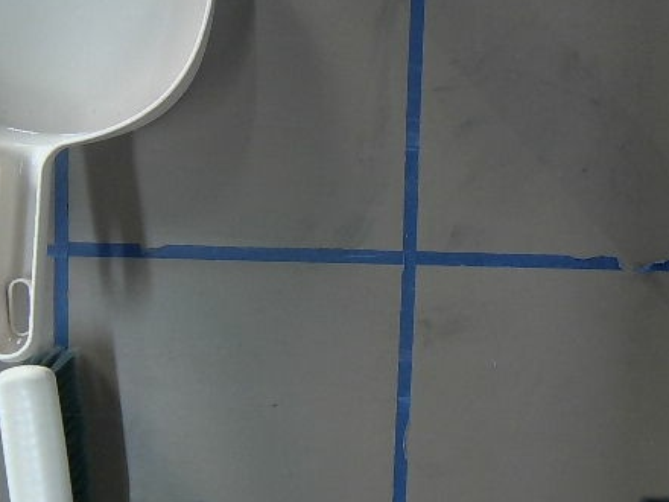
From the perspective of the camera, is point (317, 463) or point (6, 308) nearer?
point (6, 308)

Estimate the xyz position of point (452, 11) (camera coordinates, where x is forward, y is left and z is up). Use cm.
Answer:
(48.8, -8.2, 16.7)

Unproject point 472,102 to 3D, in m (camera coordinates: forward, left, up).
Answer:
(0.492, -0.097, 0.105)

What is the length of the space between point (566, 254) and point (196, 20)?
307mm

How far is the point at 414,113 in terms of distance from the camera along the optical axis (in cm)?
49.3

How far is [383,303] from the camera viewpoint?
50.2 cm

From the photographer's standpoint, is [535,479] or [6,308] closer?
[6,308]

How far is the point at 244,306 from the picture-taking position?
50.3cm

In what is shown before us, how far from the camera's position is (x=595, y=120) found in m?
0.493

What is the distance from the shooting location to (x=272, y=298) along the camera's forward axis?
502mm

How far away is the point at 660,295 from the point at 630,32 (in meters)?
0.190

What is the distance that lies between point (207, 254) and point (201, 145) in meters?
0.077

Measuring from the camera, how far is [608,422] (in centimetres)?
50.8

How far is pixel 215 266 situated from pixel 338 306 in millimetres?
91

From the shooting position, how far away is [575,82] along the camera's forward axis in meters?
0.491

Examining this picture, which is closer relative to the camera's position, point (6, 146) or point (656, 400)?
point (6, 146)

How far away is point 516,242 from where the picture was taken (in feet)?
1.637

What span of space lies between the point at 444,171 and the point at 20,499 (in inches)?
13.90

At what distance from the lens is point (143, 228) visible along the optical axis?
0.500m

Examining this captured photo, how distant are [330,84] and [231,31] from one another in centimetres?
7.7

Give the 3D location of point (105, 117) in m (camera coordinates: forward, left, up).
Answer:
(0.495, 0.158, 0.092)
